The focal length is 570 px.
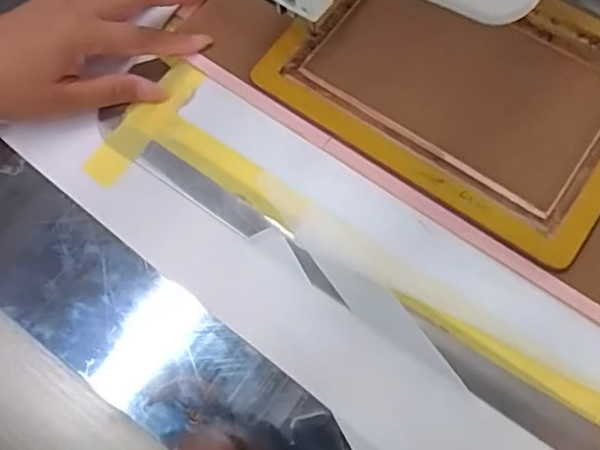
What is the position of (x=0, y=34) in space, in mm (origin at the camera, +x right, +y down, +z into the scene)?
(-178, -113, 342)

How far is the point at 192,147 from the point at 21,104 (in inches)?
4.15

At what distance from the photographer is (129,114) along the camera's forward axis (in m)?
0.375

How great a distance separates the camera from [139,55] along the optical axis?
37.4 cm

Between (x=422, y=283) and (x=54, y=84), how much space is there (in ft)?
0.825

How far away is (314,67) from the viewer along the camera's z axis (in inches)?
15.05

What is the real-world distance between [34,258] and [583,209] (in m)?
0.330

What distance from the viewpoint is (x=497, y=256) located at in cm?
33.5

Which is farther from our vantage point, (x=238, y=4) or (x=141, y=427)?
(x=238, y=4)

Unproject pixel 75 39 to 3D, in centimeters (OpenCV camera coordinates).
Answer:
(-13.6, -11.2, 34.8)

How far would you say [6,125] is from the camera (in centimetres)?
35.9

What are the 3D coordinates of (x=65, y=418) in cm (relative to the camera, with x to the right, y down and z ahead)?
(-13.5, 11.1, 32.9)

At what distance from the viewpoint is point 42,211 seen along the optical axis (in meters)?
0.359

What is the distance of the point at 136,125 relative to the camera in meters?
0.375

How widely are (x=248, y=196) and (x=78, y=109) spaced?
12.4 cm

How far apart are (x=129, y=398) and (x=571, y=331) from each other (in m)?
0.248

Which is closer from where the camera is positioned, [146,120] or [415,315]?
[415,315]

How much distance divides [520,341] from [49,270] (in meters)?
0.276

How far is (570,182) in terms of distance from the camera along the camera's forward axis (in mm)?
347

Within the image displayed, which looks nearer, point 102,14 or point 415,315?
point 415,315

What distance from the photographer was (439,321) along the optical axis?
1.066ft
